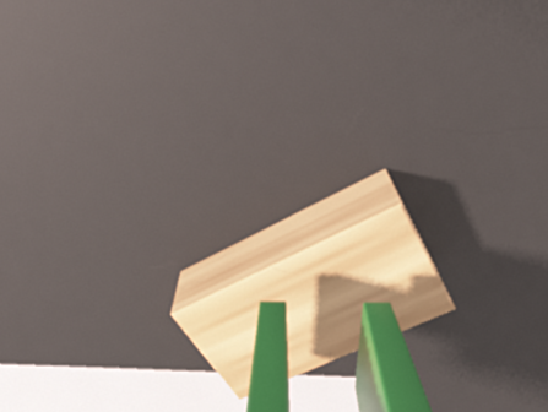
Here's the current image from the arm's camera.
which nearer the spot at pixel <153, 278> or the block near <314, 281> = the block near <314, 281>
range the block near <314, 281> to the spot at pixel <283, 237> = 1.3 cm
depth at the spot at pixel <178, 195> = 13.1 cm
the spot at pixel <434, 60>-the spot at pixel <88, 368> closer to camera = the spot at pixel <434, 60>
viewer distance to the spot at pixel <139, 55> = 11.7 cm
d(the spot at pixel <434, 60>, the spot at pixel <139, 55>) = 6.1 cm
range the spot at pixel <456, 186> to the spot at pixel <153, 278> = 7.6 cm
